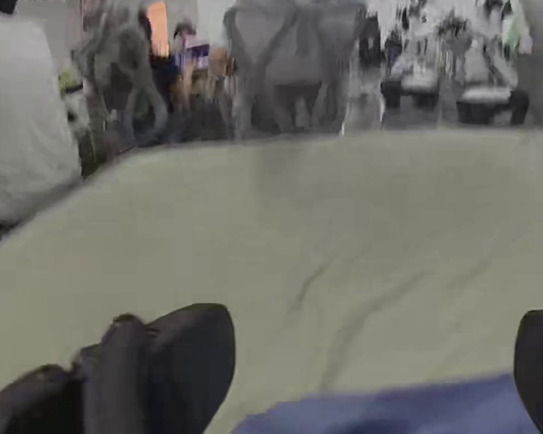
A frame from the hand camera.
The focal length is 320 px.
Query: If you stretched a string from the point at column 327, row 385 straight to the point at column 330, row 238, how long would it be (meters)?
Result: 0.264 m
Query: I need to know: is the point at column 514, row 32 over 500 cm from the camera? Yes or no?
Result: no
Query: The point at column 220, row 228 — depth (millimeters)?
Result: 614 mm
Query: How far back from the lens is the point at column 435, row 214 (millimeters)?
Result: 509 mm
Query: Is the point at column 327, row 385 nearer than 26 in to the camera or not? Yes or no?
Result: yes
